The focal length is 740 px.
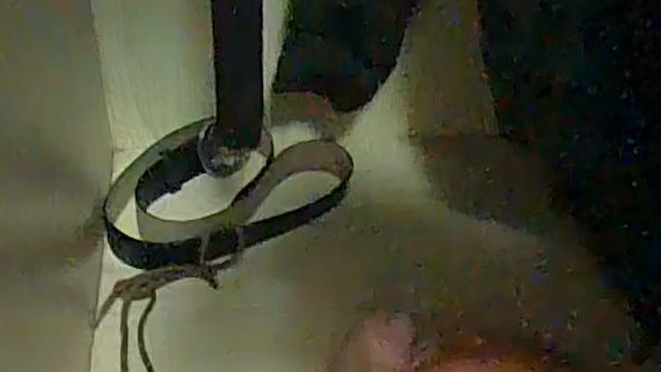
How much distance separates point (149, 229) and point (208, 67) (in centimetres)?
17.8

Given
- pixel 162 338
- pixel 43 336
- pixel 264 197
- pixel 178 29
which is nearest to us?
pixel 162 338

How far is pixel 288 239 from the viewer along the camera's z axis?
70.7 centimetres

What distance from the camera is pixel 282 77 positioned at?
72.9 centimetres

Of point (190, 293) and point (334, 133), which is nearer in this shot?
point (190, 293)

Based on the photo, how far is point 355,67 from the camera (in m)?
0.749

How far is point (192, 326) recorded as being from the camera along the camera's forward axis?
0.619m

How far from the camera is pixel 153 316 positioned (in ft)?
2.007

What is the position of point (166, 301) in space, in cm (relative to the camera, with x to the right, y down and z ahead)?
(-14.2, 10.0, 63.0)

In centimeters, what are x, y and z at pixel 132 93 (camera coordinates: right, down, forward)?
(-19.7, -9.3, 72.0)

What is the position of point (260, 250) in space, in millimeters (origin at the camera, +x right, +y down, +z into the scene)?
(-67, 61, 693)

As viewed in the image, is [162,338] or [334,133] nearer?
[162,338]

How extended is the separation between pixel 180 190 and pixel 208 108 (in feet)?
0.306

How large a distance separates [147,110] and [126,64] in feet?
0.241

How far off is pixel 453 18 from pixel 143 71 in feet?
0.982

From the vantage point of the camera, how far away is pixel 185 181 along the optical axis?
0.758 metres

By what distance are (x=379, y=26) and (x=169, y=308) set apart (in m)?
0.324

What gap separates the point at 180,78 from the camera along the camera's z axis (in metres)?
0.728

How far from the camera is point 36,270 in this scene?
79.2cm

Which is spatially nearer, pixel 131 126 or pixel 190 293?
pixel 190 293

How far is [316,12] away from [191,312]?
28.9 cm

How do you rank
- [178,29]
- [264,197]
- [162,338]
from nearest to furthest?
[162,338], [178,29], [264,197]

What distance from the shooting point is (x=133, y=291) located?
2.085 ft
